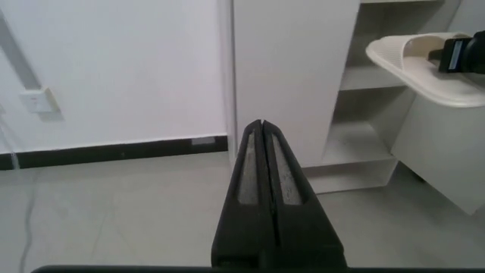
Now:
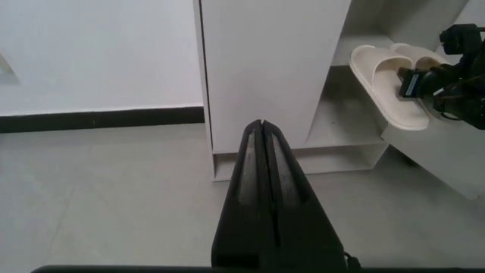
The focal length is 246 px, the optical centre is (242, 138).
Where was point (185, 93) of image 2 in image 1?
[208, 124]
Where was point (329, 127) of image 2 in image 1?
[341, 147]
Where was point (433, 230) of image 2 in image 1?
[452, 241]
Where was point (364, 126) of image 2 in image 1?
[373, 145]
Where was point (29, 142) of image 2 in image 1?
[65, 174]
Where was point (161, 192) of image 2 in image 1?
[190, 215]
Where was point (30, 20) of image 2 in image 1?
[83, 66]
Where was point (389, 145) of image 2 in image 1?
[399, 162]
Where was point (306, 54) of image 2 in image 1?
[320, 82]
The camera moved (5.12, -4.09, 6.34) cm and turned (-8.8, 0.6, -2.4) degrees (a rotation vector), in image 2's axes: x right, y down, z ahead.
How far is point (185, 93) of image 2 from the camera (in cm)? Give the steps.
Match in image 1: (208, 124)
Lens distortion: small
Corrected for the turn = (208, 124) rotated by (8.8, -0.6, 2.4) degrees = (206, 84)
Parallax in x = 206 − 185 = 21 px
Pixels from centre = 206 − 242 = -36 px
Depth = (focal length × move right − pixels from centre × move ahead) / parallax = (246 × 5.12 − (-36) × 6.34) / 21 = (1259.52 − (-228.24)) / 21 = 1487.76 / 21 = 70.8 cm
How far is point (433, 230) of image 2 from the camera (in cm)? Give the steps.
Match in image 1: (452, 241)
Lens distortion: small
Corrected for the turn = (452, 241) rotated by (8.8, -0.6, 2.4) degrees = (433, 206)
Parallax in y = 206 − 230 = -24 px
Pixels from centre = 206 − 138 = 68 px
Depth = (focal length × move down − pixels from centre × move ahead) / parallax = (246 × (-4.09) − 68 × 6.34) / (-24) = (-1006.14 − 431.12) / (-24) = -1437.26 / (-24) = 59.9 cm
